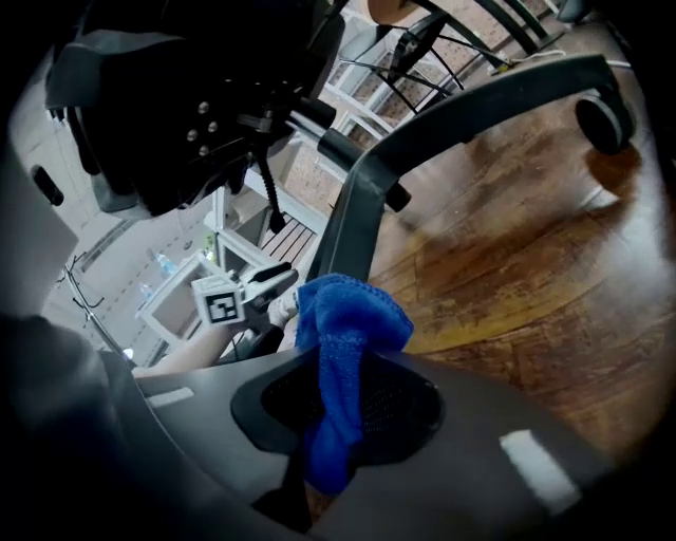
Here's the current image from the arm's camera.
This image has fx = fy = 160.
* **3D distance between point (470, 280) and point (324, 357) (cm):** 16
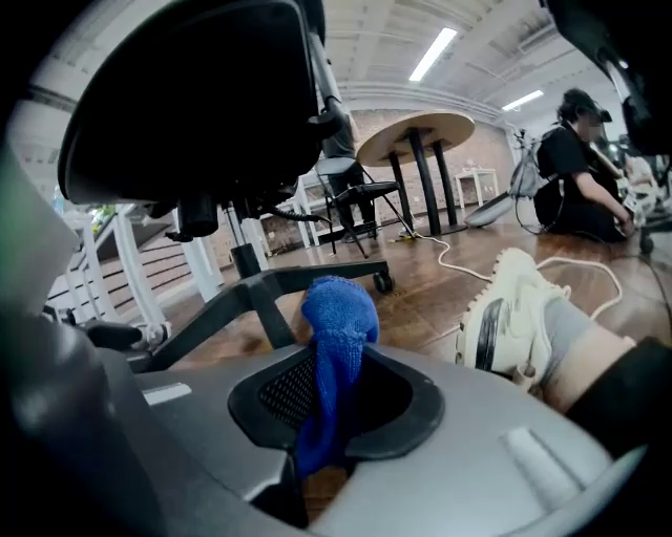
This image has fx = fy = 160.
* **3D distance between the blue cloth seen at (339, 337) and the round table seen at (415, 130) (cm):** 127
